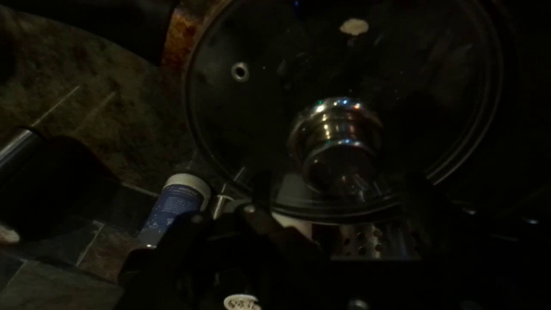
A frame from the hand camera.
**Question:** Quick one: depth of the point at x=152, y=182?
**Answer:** Close to 32 centimeters.

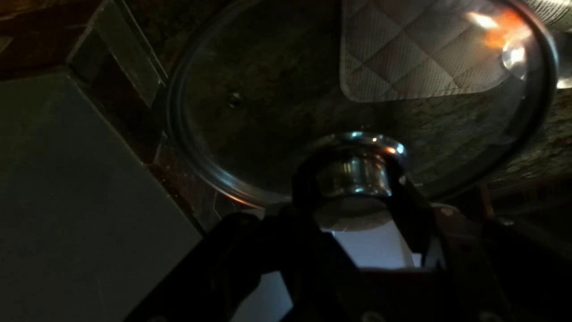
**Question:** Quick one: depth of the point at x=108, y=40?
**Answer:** Close to 28 centimeters.

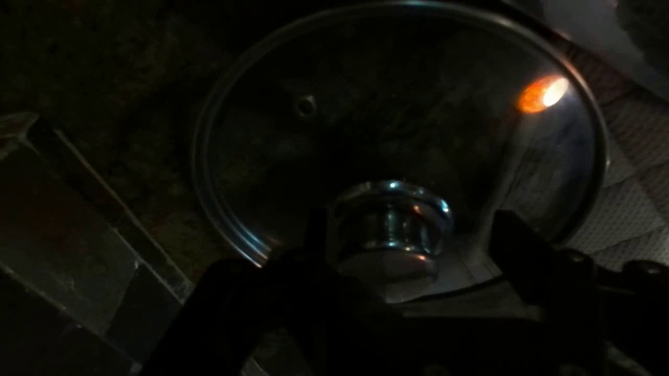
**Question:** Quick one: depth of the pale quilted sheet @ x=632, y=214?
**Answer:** Close to 20 centimeters.

